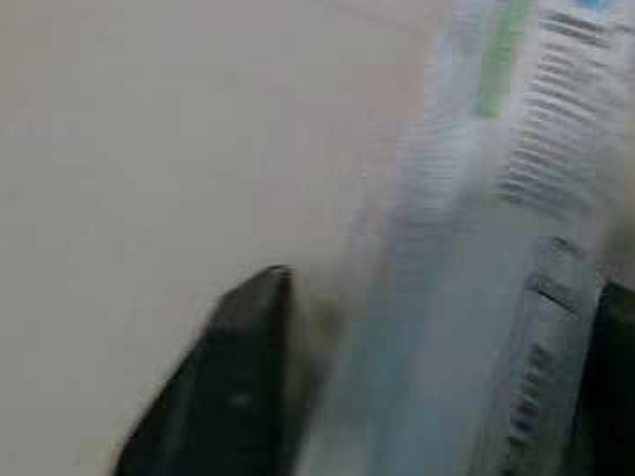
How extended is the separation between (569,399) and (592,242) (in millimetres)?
20

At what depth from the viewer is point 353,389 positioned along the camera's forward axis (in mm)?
92

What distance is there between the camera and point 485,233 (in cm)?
8.8

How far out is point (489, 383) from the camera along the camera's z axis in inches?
3.29

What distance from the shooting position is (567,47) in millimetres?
92

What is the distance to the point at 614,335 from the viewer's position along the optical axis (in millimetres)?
86

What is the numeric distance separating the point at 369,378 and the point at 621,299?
0.034 metres

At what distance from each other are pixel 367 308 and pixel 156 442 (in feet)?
0.114

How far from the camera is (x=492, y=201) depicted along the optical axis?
0.294 feet

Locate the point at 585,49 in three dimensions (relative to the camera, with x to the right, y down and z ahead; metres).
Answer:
(0.035, -0.025, 0.092)

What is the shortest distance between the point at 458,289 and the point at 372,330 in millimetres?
14

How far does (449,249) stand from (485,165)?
0.012m

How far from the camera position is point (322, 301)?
124 mm

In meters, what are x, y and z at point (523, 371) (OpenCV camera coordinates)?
(0.024, 0.015, 0.084)

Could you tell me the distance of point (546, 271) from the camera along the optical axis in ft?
0.284

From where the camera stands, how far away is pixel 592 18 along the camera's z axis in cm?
9.3

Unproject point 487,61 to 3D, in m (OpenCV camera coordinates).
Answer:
(0.023, -0.024, 0.097)
